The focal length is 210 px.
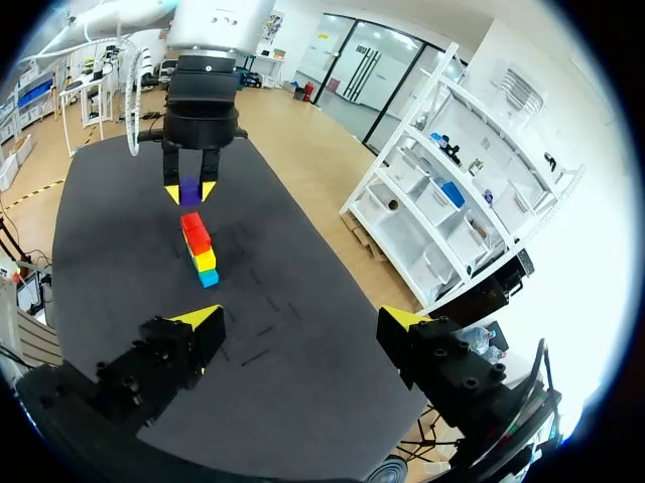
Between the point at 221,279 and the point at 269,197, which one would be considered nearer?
the point at 221,279

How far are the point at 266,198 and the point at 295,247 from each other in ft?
0.536

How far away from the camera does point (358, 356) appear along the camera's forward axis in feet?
1.277

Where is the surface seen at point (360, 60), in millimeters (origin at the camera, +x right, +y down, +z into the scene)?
(920, -3051, 2734)

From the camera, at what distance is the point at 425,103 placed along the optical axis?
1.265 metres

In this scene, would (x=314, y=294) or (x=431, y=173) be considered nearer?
(x=314, y=294)

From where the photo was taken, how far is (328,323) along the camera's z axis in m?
0.415

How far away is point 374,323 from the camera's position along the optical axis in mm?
456

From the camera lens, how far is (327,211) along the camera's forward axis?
6.111 feet

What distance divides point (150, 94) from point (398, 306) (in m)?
4.292

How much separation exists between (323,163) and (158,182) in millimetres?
2132

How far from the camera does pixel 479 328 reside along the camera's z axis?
1195mm

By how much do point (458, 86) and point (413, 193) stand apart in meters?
0.886

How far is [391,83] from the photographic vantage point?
257.6 centimetres

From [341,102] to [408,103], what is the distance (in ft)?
4.545

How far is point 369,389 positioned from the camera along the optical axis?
1.133 feet

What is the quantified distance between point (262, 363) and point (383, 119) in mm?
3690

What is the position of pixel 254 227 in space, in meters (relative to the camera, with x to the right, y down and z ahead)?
(-0.126, -0.014, 0.491)

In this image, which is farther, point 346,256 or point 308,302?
point 346,256

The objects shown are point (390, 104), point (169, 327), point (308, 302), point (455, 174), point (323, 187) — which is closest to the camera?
point (169, 327)

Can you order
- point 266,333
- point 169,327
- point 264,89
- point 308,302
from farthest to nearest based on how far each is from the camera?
point 264,89, point 308,302, point 266,333, point 169,327

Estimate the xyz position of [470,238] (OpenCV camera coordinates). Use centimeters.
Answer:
(106.0, 3.3, 109.7)

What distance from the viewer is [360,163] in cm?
280.9
